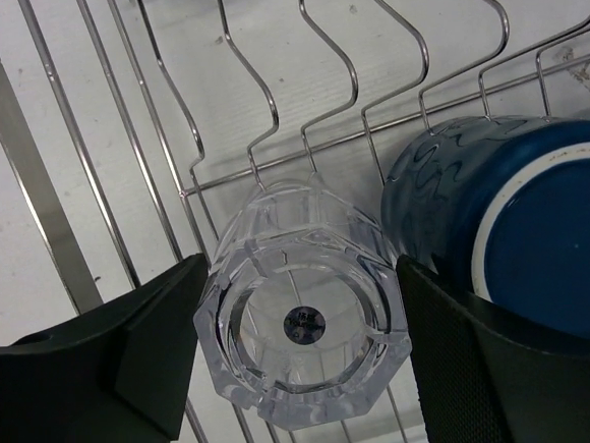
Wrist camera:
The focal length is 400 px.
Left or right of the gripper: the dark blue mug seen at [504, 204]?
right
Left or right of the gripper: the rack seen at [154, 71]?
left
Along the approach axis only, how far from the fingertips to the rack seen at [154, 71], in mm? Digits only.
116
